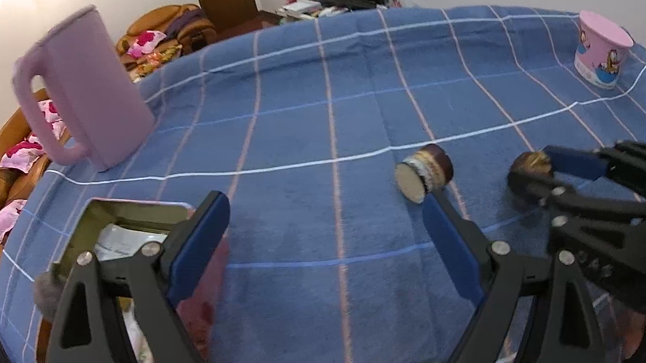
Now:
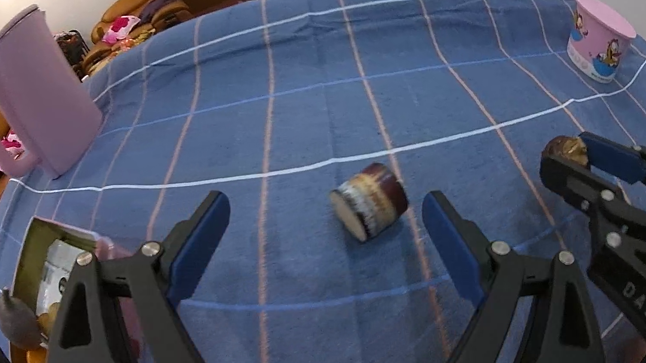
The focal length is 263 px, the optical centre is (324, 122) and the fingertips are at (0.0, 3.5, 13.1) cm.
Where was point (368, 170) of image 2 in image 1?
[424, 149]
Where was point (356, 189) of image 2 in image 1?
[417, 160]
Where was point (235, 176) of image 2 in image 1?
[307, 162]
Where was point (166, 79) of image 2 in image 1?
[225, 85]
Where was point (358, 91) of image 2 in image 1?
[403, 97]
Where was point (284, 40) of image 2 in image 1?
[338, 55]
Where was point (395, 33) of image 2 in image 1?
[429, 51]
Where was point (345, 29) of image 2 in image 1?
[389, 47]
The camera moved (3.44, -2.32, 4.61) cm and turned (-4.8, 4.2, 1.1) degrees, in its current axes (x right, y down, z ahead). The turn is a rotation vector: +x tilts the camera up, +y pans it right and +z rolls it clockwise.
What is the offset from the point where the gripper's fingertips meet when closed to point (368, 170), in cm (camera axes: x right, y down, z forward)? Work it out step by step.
In image 1: (424, 149)
Lens distortion: small
Without the rotation = (424, 149) rotated by (4.8, -4.2, -1.1) degrees = (402, 125)
Shift in y = 125 - 170 = -45 px
Pixels from centre = 125 - 122 = 3 px
Depth = (focal length · move down - pixels from centre · move ahead) / shift = (263 · (-2.32) - 3 · 4.61) / (-45) = (-610.16 - 13.83) / (-45) = -623.99 / (-45) = 13.9 cm
Right of the camera = (x - centre x) · depth / focal length = (368 - 324) · 13.9 / 263 = 2.3 cm
Down from the camera = (y - centre y) · depth / focal length = (170 - 122) · 13.9 / 263 = 2.5 cm
From the fingertips = (right, down, depth) - fingertips = (2.3, 2.5, 13.9) - (0.0, 3.5, 13.1) = (2.3, -1.0, 0.8) cm
Would the fingertips close on that exact spot? maybe
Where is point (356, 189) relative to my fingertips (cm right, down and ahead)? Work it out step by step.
In image 1: (417, 160)
Lens distortion: small
Without the rotation = (417, 160) rotated by (4.8, -4.2, -1.1) degrees = (396, 136)
Shift in y = 136 - 189 = -53 px
Pixels from centre = 136 - 122 = 14 px
Depth = (focal length · move down - pixels from centre · move ahead) / shift = (263 · (-2.32) - 14 · 4.61) / (-53) = (-610.16 - 64.54) / (-53) = -674.7 / (-53) = 12.7 cm
Right of the camera = (x - centre x) · depth / focal length = (356 - 324) · 12.7 / 263 = 1.5 cm
Down from the camera = (y - centre y) · depth / focal length = (189 - 122) · 12.7 / 263 = 3.2 cm
From the fingertips = (right, down, depth) - fingertips = (1.5, 3.2, 12.7) - (0.0, 3.5, 13.1) = (1.5, -0.3, -0.4) cm
Would the fingertips close on that exact spot? yes
